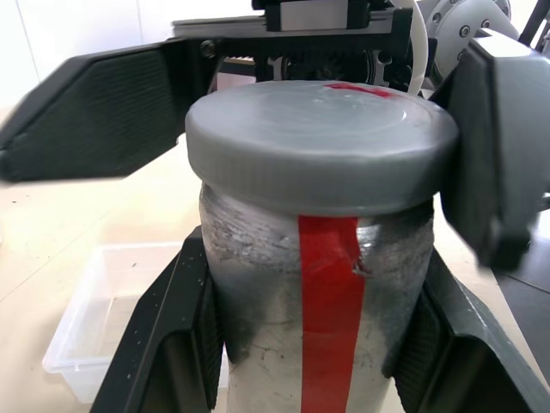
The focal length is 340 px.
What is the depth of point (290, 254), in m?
0.056
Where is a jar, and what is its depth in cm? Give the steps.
Pixel: (319, 318)
Opposite edges: (205, 247), (431, 247)
Size in the image = 431 - 205 = 226 px
Actual size ≈ 4.2 cm
Depth = focal length · actual size / size in the image = 340 · 4.2 / 226 = 6.3 cm
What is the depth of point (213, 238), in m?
0.063
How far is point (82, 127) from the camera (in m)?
0.066
